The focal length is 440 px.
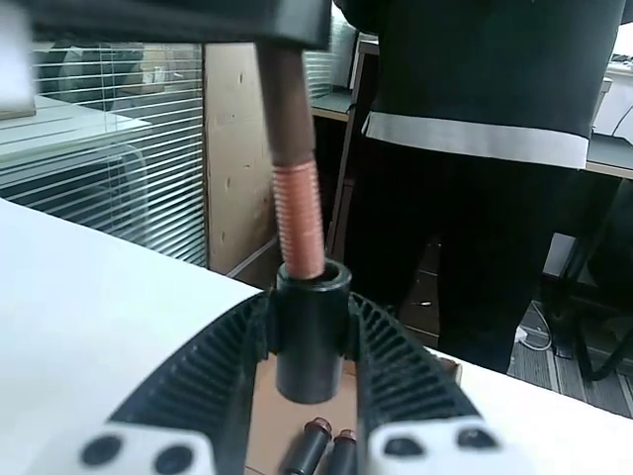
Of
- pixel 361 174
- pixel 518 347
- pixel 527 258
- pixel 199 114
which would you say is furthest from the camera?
pixel 518 347

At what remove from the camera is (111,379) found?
1.160 feet

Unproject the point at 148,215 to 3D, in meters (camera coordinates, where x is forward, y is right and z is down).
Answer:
(1.030, -0.408, -0.052)

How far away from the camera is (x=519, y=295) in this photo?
800 millimetres

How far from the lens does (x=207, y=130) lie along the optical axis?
109.9 centimetres

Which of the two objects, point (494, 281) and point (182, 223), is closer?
point (494, 281)

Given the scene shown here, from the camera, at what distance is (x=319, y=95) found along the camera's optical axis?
5.431ft

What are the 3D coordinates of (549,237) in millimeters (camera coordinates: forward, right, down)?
(764, 382, 0)

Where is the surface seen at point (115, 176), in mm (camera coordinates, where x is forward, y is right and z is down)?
(926, -436, -127)

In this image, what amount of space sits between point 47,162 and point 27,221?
0.293 metres

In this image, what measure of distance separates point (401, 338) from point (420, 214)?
0.719m

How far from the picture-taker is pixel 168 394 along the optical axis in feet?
0.309

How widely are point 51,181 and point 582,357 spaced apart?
1586 millimetres

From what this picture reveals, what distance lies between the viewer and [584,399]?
133.6 centimetres

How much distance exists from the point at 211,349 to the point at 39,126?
856 millimetres

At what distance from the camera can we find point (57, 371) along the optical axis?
0.352 metres

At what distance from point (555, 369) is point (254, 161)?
3.805 ft

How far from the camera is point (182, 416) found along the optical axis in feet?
0.290

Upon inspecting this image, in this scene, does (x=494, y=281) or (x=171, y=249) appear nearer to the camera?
(x=494, y=281)

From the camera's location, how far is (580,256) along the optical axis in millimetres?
1700

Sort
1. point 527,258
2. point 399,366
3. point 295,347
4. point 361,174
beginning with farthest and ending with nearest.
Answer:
point 361,174
point 527,258
point 295,347
point 399,366

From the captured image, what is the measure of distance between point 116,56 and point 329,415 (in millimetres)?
808

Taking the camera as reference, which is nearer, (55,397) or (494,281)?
(55,397)
